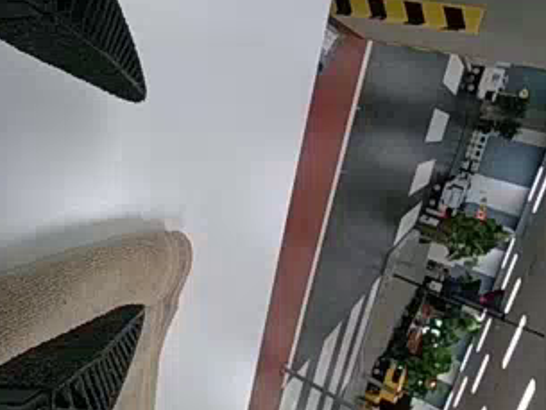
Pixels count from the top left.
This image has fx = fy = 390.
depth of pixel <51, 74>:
9 inches
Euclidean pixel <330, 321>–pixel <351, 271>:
25 inches
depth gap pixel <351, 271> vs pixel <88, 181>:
170 inches
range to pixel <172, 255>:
13 inches
